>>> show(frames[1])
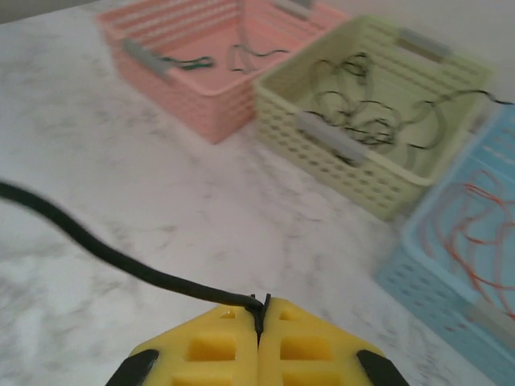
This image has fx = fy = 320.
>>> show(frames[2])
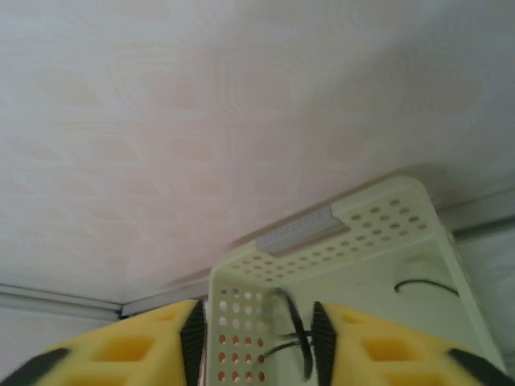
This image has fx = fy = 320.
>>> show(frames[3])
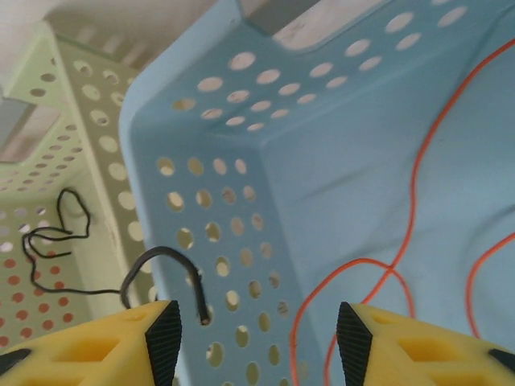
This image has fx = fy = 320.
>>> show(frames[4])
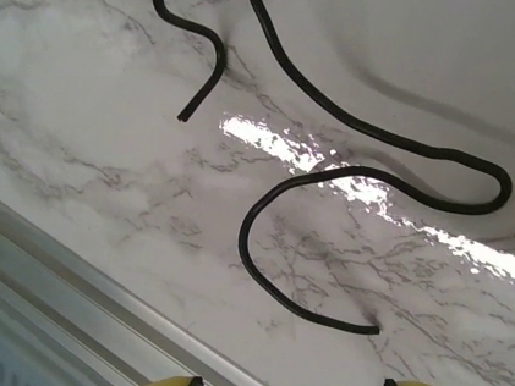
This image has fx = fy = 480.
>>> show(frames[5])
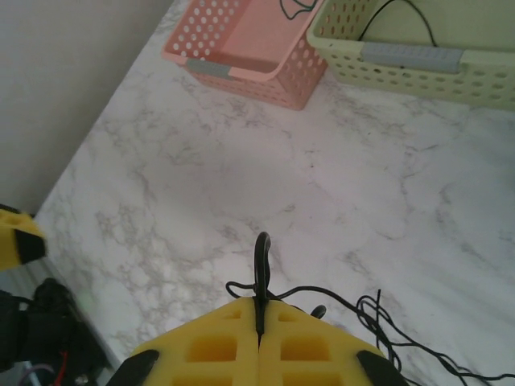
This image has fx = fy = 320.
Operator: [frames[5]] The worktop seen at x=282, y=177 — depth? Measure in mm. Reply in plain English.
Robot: The distance from the camera to the worktop seen at x=282, y=177 comes out to 374 millimetres.
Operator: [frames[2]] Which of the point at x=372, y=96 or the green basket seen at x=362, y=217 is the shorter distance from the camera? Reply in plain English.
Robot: Measured from the camera, the closer of the point at x=372, y=96 and the green basket seen at x=362, y=217 is the point at x=372, y=96.
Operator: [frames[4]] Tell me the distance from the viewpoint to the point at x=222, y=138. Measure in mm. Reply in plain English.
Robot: The point at x=222, y=138 lies at roughly 159 millimetres from the camera.
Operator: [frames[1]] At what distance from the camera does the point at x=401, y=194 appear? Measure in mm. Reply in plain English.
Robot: The camera is separated from the point at x=401, y=194 by 309 millimetres.
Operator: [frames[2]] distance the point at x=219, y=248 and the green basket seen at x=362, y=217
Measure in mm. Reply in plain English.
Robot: The straight-line distance between the point at x=219, y=248 and the green basket seen at x=362, y=217 is 169 millimetres.
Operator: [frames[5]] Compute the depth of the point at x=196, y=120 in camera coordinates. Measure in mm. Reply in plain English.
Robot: The distance between the lens and the point at x=196, y=120 is 477 millimetres.
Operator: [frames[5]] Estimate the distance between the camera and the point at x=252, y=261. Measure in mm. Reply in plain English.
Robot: The point at x=252, y=261 appears at a camera distance of 356 millimetres.
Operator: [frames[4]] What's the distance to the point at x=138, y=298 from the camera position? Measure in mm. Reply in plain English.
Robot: The distance from the camera to the point at x=138, y=298 comes out to 204 millimetres.
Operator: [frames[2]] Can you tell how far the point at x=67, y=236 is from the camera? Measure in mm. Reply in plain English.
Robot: The point at x=67, y=236 sits 315 millimetres from the camera.
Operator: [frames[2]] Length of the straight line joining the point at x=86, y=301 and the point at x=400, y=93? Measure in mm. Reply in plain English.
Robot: The distance of the point at x=86, y=301 from the point at x=400, y=93 is about 660 millimetres.
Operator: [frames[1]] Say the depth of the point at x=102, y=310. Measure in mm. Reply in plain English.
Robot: The distance between the lens and the point at x=102, y=310 is 262 millimetres.
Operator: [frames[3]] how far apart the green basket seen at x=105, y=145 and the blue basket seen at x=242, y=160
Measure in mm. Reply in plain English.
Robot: The estimated distance from the blue basket seen at x=242, y=160 to the green basket seen at x=105, y=145 is 64 millimetres.
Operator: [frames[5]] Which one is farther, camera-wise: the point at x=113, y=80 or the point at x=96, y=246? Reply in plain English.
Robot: For the point at x=113, y=80 versus the point at x=96, y=246, the deeper object is the point at x=113, y=80.
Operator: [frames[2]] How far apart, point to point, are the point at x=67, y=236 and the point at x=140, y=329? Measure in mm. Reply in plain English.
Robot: The 3D distance between the point at x=67, y=236 and the point at x=140, y=329 comes to 293 millimetres.
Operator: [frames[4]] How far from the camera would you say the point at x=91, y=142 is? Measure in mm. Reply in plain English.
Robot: Measured from the camera, the point at x=91, y=142 is 191 millimetres away.
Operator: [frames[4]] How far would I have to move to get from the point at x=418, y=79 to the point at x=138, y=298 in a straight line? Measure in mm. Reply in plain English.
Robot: The point at x=418, y=79 and the point at x=138, y=298 are 143 millimetres apart.
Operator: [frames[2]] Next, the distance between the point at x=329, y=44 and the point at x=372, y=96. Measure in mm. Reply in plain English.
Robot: Going straight from the point at x=329, y=44 to the point at x=372, y=96 covers 40 millimetres.
